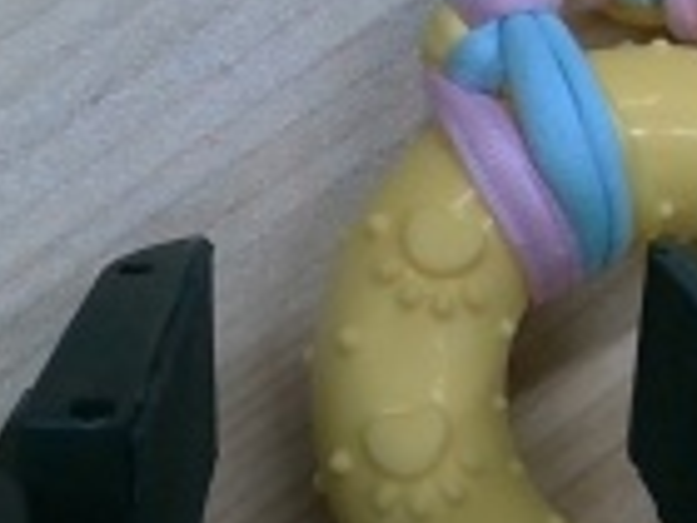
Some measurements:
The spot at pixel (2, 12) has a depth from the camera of 12.5 centimeters.
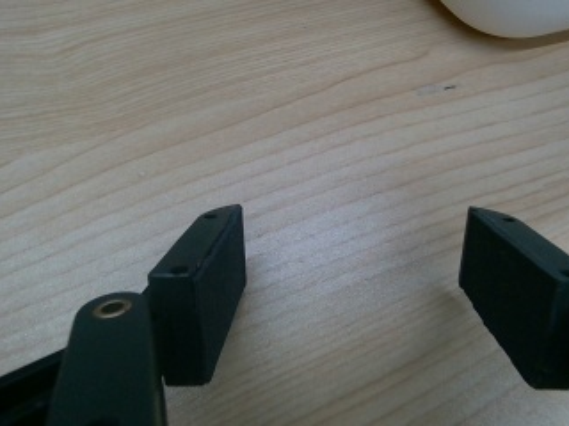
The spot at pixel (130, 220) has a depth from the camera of 11.6 centimeters.
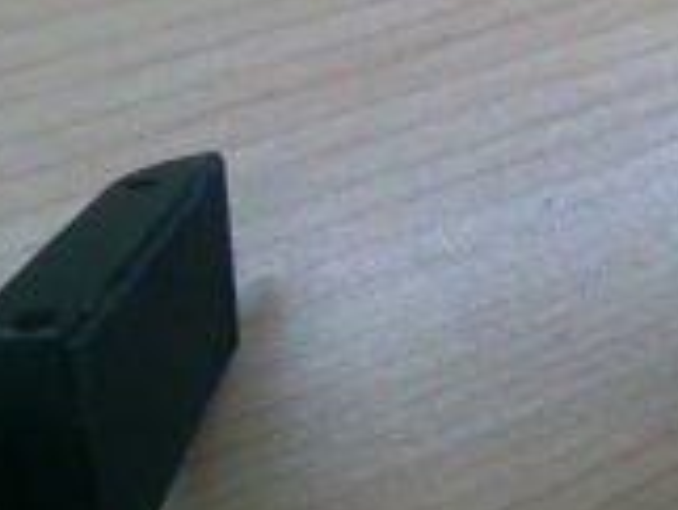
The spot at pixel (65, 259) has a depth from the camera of 7.3 centimeters.
